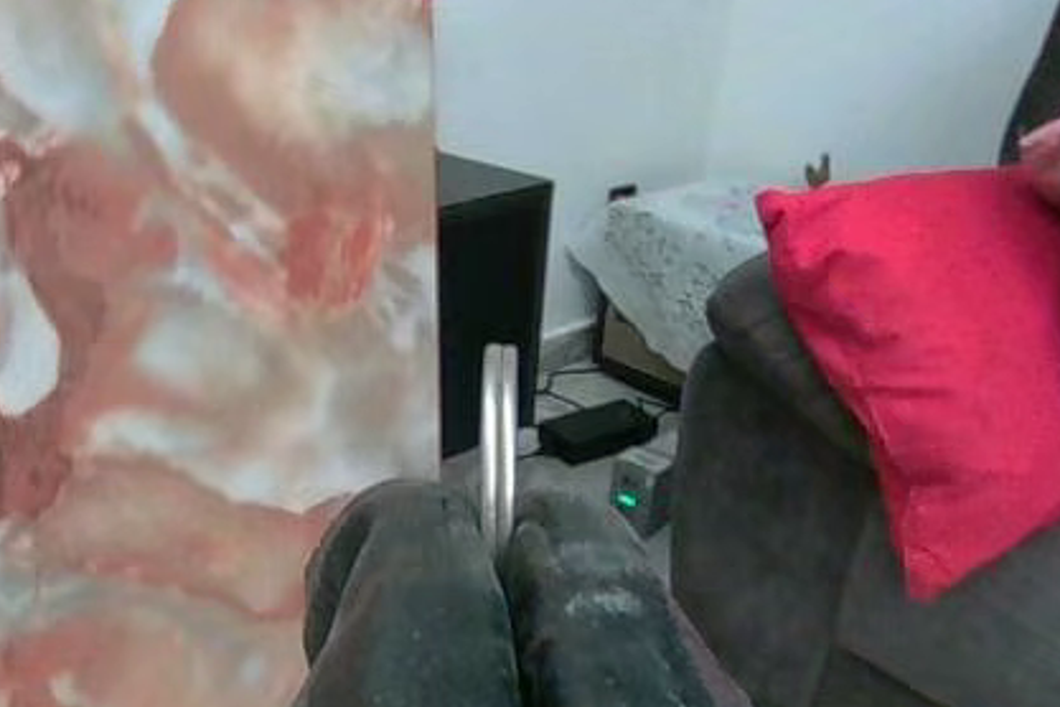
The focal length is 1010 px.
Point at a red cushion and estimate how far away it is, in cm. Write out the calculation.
Location: (890, 336)
Endpoints: (885, 179), (1043, 527)
Apparent size = sqrt((1043 - 885)^2 + (527 - 179)^2) = 382 px
Actual size ≈ 29.1 cm
Depth = focal length * actual size / apparent size = 1010 * 29.1 / 382 = 76.9 cm
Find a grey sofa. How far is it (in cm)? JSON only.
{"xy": [982, 657], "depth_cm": 77.2}
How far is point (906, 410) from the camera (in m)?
0.74
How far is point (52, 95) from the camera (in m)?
0.24
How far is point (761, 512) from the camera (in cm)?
88.0
